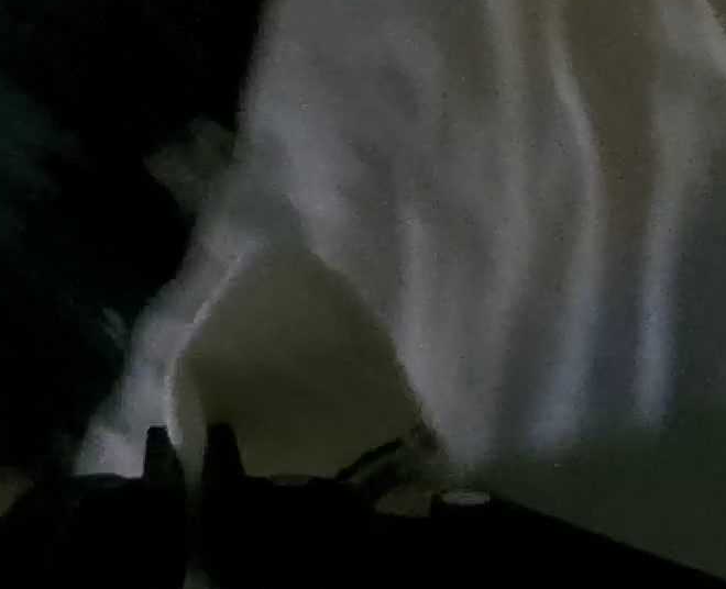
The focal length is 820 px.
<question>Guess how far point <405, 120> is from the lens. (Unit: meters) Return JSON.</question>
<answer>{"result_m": 0.47}</answer>
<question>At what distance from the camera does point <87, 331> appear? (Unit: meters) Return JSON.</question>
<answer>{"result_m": 1.02}</answer>
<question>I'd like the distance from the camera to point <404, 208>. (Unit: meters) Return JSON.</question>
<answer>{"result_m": 0.43}</answer>
